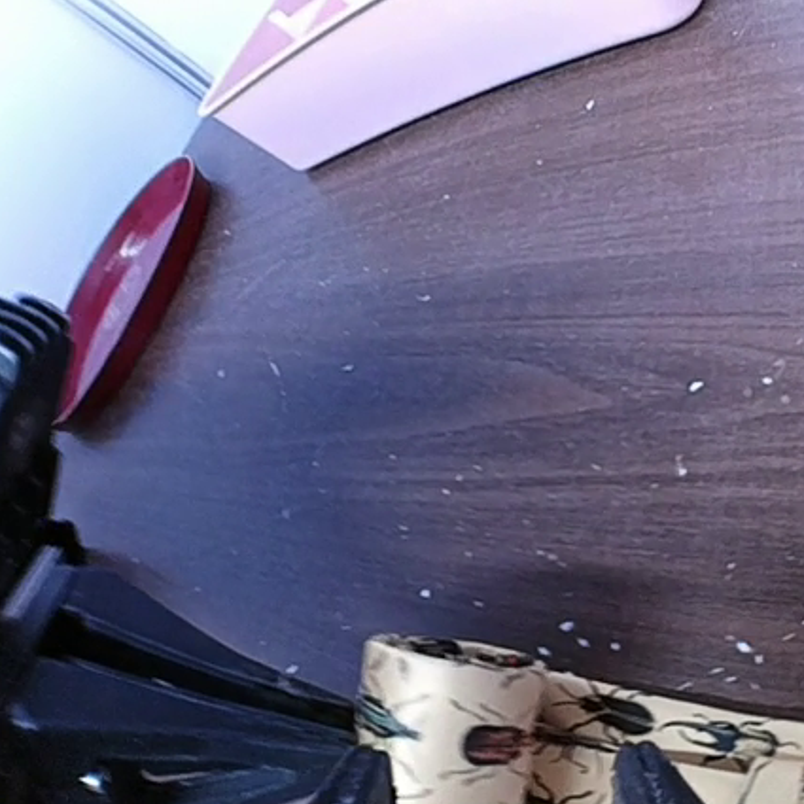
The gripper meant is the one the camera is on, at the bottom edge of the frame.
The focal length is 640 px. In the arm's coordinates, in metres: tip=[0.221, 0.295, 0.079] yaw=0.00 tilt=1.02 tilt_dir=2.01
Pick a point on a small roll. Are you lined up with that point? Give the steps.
Small roll: pixel (451, 708)
Spot straight below the gripper: (664, 752)
Gap right in the image ≈ -0.024 m
Gap up in the image ≈ 0.012 m
Image right, in the arm's axes = (cos(yaw), sin(yaw)) = (cos(0.00), sin(0.00)) = (1.000, 0.000)
Image up, in the arm's axes = (-sin(yaw), cos(yaw)) = (0.000, 1.000)
Move = gap right · image right + gap up · image up = -0.024 · (1.000, 0.000) + 0.012 · (0.000, 1.000) = (-0.024, 0.012) m
Goal = tip + move = (0.221, 0.295) + (-0.024, 0.012) = (0.197, 0.307) m
Length of the move = √((-0.024)² + 0.012²) = 0.027 m
Lined up (within 0.02 m)? 0.027 ≥ 0.02, so no
